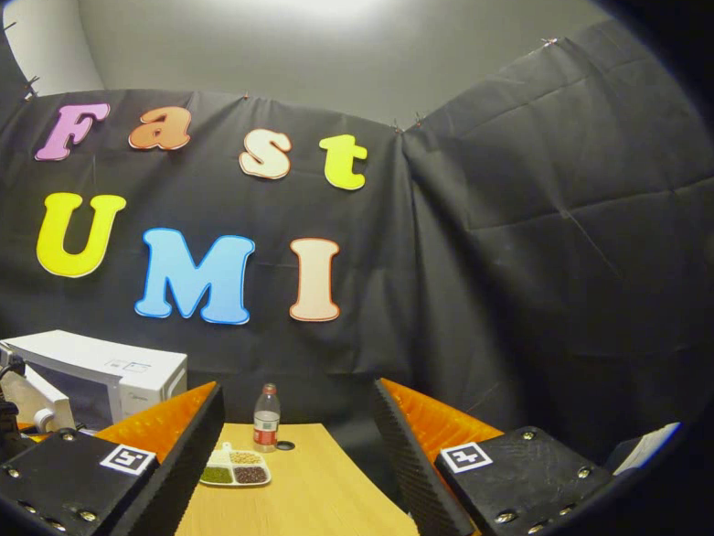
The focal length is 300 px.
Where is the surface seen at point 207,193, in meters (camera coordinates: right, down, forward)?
(-0.464, -0.272, 0.813)

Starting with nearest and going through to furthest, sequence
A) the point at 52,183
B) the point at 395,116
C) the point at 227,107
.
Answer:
the point at 52,183, the point at 227,107, the point at 395,116

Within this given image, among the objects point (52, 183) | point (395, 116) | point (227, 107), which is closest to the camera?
point (52, 183)

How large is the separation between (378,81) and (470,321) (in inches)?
75.63

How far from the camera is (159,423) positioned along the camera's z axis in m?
0.084

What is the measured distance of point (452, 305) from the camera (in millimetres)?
846

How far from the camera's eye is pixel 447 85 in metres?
1.688

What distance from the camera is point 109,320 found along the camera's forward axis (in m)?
0.618

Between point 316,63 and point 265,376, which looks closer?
point 265,376

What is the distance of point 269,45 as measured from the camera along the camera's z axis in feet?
4.654

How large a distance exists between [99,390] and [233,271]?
55.0cm

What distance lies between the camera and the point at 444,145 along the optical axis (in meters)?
0.936

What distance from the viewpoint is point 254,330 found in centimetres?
82.9

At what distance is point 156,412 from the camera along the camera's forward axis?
0.302 feet

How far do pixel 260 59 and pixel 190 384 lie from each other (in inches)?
89.54

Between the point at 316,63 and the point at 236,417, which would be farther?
the point at 316,63

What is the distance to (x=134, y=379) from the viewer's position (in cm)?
39.4

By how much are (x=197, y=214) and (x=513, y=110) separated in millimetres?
1027

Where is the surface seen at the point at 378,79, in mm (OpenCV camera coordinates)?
(240, -1523, 1711)

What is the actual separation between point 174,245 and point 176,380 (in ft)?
1.491

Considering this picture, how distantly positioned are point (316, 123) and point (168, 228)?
735 millimetres

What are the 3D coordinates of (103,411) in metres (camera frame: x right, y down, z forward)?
(-0.513, 0.363, 0.377)

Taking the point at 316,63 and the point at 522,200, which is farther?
the point at 316,63
